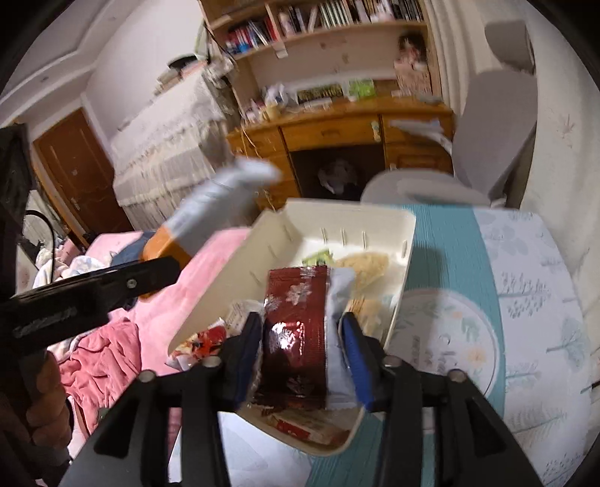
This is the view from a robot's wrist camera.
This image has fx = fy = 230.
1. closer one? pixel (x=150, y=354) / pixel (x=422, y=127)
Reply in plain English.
In this photo, of pixel (x=150, y=354) and pixel (x=422, y=127), the one closer to the camera is pixel (x=150, y=354).
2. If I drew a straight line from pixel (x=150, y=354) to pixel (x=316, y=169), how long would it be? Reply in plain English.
The direct distance between pixel (x=150, y=354) and pixel (x=316, y=169) works out to 1.434 m.
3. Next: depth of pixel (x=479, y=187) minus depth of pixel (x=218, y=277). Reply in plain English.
In this image, pixel (x=479, y=187) is behind pixel (x=218, y=277) by roughly 0.179 m.
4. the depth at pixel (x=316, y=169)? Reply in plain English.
From the viewpoint of this photo, pixel (x=316, y=169) is 1.499 m away.
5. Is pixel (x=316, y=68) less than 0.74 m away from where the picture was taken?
No
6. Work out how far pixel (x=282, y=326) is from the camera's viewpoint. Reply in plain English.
The range from the camera to pixel (x=282, y=326) is 0.114 m.
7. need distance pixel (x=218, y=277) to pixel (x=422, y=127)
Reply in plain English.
distance from pixel (x=218, y=277) to pixel (x=422, y=127) is roughly 0.949 m
